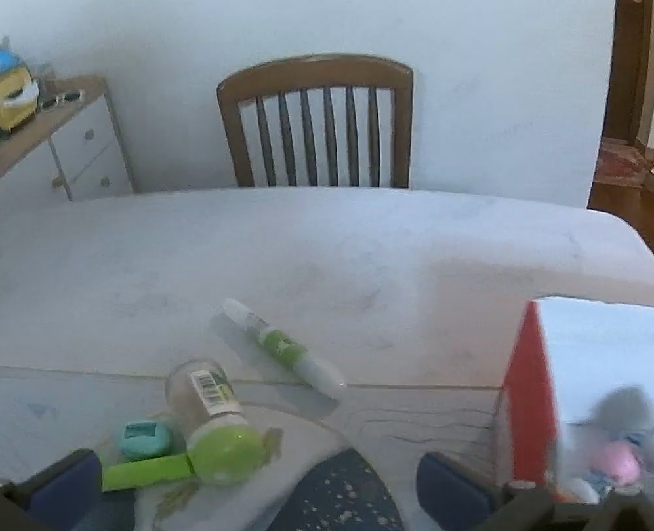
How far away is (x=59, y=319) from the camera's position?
43.1 cm

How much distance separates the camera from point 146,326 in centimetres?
41.5

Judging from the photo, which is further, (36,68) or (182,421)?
(36,68)

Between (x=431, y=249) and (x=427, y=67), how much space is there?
2.551ft

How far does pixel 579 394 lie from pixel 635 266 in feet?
0.840

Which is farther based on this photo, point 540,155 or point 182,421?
point 540,155

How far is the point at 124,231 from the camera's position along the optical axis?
55.1cm

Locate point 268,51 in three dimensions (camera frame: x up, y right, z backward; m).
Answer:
(0.520, -0.124, -1.094)

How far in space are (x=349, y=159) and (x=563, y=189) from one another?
0.608 metres

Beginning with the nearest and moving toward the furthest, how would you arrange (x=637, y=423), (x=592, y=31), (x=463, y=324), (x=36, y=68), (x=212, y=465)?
(x=212, y=465)
(x=637, y=423)
(x=463, y=324)
(x=592, y=31)
(x=36, y=68)

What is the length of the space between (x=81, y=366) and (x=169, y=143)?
0.989 meters

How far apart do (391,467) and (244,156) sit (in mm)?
975

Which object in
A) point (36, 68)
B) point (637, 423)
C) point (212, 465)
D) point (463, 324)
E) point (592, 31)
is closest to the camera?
point (212, 465)

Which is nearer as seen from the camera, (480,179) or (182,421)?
(182,421)

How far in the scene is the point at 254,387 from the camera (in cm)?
35.6

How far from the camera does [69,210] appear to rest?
0.613 m

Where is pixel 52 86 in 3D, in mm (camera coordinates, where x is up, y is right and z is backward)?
(512, -704, -1099)

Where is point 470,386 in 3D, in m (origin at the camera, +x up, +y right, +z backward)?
(-0.087, 0.109, -0.348)

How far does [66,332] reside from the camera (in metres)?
0.414

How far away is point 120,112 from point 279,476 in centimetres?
118.2

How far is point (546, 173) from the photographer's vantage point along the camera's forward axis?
4.035 ft

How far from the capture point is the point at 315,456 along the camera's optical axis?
0.306 meters

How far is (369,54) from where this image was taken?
42.84 inches
